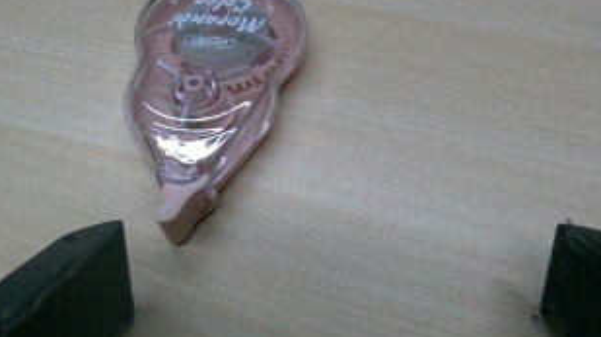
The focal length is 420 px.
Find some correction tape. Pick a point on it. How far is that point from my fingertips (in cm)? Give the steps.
Where the fingertips would meet: at (330, 232), depth ≈ 11.2 cm
Correction tape: at (220, 24), depth ≈ 12.1 cm
Ahead = object depth - fingertip depth = 12.1 - 11.2 = 0.9 cm
Right of the fingertips ≈ -3.1 cm
Down from the fingertips ≈ -5.9 cm
Total distance = √(ahead² + right² + down²) = √(0.9² + (-3.1)² + (-5.9)²) = 6.7 cm
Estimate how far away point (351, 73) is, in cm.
13.4
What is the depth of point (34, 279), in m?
0.062
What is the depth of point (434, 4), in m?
0.150
